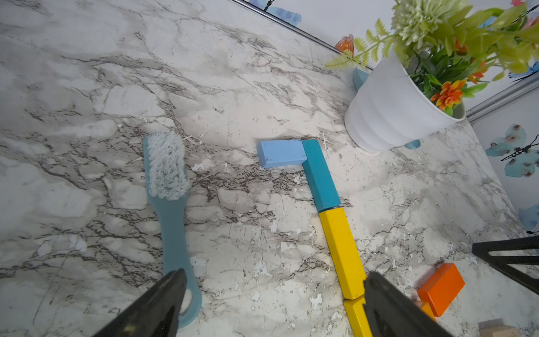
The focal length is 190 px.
Q1. Is the white ribbed plant pot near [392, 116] left or right of the robot hand? Return JSON.
A1. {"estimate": "right"}

Q2. What three-part shift, in the hand's frame, reaches the light-blue block near [278, 152], in cm? No need to be exact. Return JSON. Use signs: + is left and down and forward.
A2. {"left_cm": -1, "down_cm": 0, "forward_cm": 16}

Q3. How far do you have to raise or lower the gripper, in its own frame, to point straight at the white ribbed plant pot, in cm? No need to be exact. Return JSON. Count down as positive.
A3. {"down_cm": -4}

Q4. Would the hand remain short of the white ribbed plant pot following a 10 cm forward move along its axis? Return JSON.
A4. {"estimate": true}

